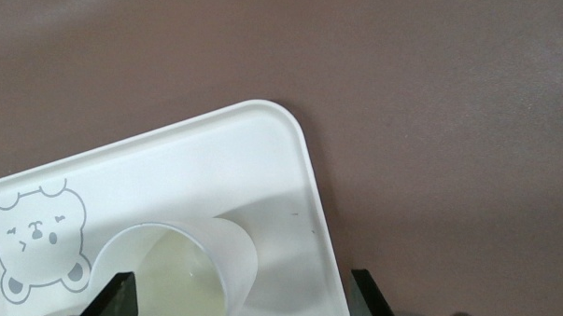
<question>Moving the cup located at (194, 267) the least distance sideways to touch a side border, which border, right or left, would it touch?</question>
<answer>left</answer>
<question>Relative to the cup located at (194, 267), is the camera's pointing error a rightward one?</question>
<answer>yes</answer>
